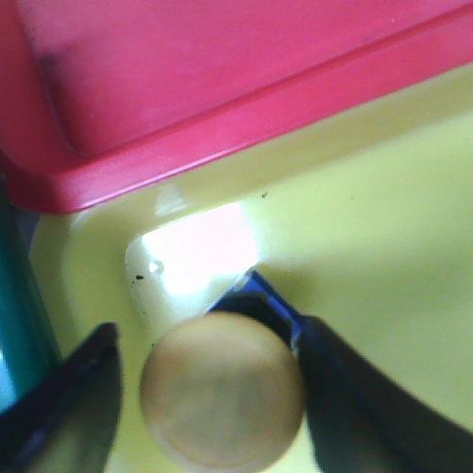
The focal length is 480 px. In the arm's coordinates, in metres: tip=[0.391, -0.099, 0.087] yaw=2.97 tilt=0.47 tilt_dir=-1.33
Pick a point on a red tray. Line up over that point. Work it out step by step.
Red tray: pixel (106, 98)
Where the gripper would land: (218, 358)
Gap right in the picture ≈ -0.056 m
Gap up in the picture ≈ 0.089 m
Picture right, in the arm's axes = (cos(yaw), sin(yaw)) = (cos(2.97), sin(2.97)) = (-0.985, 0.171)
Picture up, in the arm's axes = (-sin(yaw), cos(yaw)) = (-0.171, -0.985)
Move = gap right * picture right + gap up * picture up = -0.056 * (-0.985, 0.171) + 0.089 * (-0.171, -0.985) = (0.040, -0.097) m
New position = tip + move = (0.391, -0.099) + (0.040, -0.097) = (0.431, -0.196) m
Length of the move = sqrt(0.040^2 + (-0.097)^2) = 0.105 m
Already lined up (within 0.02 m)? 0.105 >= 0.02, so no
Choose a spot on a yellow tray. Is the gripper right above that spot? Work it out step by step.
Yellow tray: pixel (380, 214)
Where the gripper would land: (218, 358)
Gap right in the picture ≈ 0.047 m
Gap up in the picture ≈ 0.039 m
Picture right, in the arm's axes = (cos(yaw), sin(yaw)) = (cos(2.97), sin(2.97)) = (-0.985, 0.171)
Picture up, in the arm's axes = (-sin(yaw), cos(yaw)) = (-0.171, -0.985)
Move = gap right * picture right + gap up * picture up = 0.047 * (-0.985, 0.171) + 0.039 * (-0.171, -0.985) = (-0.053, -0.030) m
New position = tip + move = (0.391, -0.099) + (-0.053, -0.030) = (0.338, -0.129) m
Length of the move = sqrt((-0.053)^2 + (-0.030)^2) = 0.061 m
Lined up (within 0.02 m)? 0.061 >= 0.02, so no
